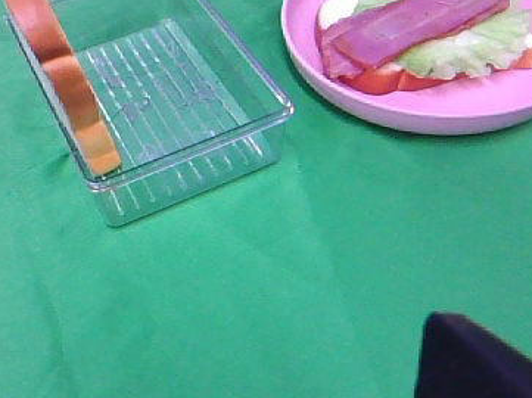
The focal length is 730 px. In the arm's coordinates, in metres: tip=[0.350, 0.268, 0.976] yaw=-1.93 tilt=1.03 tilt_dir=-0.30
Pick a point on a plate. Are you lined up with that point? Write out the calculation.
Plate: pixel (503, 99)
Where the gripper would land if lowered straight down: below the picture
Offset right in the picture ≈ 0.193 m
Offset up in the picture ≈ 0.290 m
Picture right, in the arm's axes = (cos(yaw), sin(yaw)) = (cos(-1.93), sin(-1.93)) = (-0.352, -0.936)
Picture up, in the arm's axes = (-sin(yaw), cos(yaw)) = (0.936, -0.352)
Move = offset right × picture right + offset up × picture up = 0.193 × (-0.352, -0.936) + 0.290 × (0.936, -0.352) = (0.204, -0.283) m
New position = tip + move = (0.350, 0.268) + (0.204, -0.283) = (0.554, -0.015) m
Distance to move = √(0.204² + (-0.283)²) = 0.349 m
Lined up (within 0.02 m)? 0.349 ≥ 0.02, so no
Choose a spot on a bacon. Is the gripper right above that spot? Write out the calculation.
Bacon: pixel (375, 36)
Where the gripper would land if lowered straight down: below the picture
Offset right in the picture ≈ 0.112 m
Offset up in the picture ≈ 0.326 m
Picture right, in the arm's axes = (cos(yaw), sin(yaw)) = (cos(-1.93), sin(-1.93)) = (-0.352, -0.936)
Picture up, in the arm's axes = (-sin(yaw), cos(yaw)) = (0.936, -0.352)
Move = offset right × picture right + offset up × picture up = 0.112 × (-0.352, -0.936) + 0.326 × (0.936, -0.352) = (0.266, -0.220) m
New position = tip + move = (0.350, 0.268) + (0.266, -0.220) = (0.616, 0.048) m
Distance to move = √(0.266² + (-0.220)²) = 0.345 m
Lined up (within 0.02 m)? 0.345 ≥ 0.02, so no
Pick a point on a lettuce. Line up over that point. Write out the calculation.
Lettuce: pixel (490, 46)
Where the gripper would land if lowered straight down: below the picture
Offset right in the picture ≈ 0.187 m
Offset up in the picture ≈ 0.320 m
Picture right, in the arm's axes = (cos(yaw), sin(yaw)) = (cos(-1.93), sin(-1.93)) = (-0.352, -0.936)
Picture up, in the arm's axes = (-sin(yaw), cos(yaw)) = (0.936, -0.352)
Move = offset right × picture right + offset up × picture up = 0.187 × (-0.352, -0.936) + 0.320 × (0.936, -0.352) = (0.234, -0.288) m
New position = tip + move = (0.350, 0.268) + (0.234, -0.288) = (0.584, -0.020) m
Distance to move = √(0.234² + (-0.288)²) = 0.371 m
Lined up before the move (within 0.02 m)? 0.371 ≥ 0.02, so no
